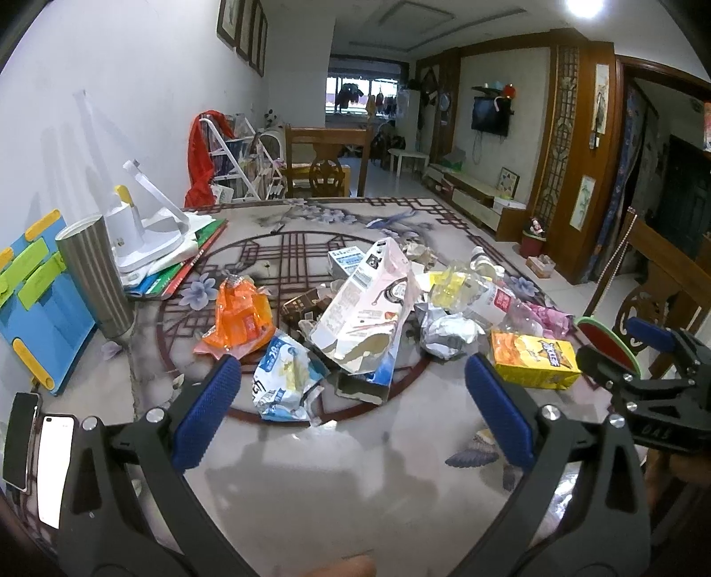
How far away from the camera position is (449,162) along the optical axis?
3.660m

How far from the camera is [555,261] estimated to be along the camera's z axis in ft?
6.827

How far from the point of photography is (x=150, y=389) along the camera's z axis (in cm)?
22.9

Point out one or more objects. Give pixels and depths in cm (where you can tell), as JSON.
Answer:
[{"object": "table", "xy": [355, 480], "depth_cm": 18.6}, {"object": "blue-green board", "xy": [39, 293]}]

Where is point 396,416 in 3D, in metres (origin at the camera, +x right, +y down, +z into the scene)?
(0.043, 0.136, 0.243)

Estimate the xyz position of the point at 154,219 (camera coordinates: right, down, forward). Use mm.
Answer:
(-465, -138, 506)

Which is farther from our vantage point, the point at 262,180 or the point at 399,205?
the point at 262,180

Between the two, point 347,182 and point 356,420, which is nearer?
point 356,420

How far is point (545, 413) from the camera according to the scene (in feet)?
0.199

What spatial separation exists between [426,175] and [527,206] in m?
1.915

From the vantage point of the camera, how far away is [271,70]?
8.612ft

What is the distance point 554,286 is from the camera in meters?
1.856

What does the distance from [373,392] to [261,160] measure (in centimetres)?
180.5

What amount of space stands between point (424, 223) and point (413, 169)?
4376mm

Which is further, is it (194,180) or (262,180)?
(262,180)

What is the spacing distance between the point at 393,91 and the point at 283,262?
224.63 inches

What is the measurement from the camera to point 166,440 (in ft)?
0.179

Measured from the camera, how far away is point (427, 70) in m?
3.822
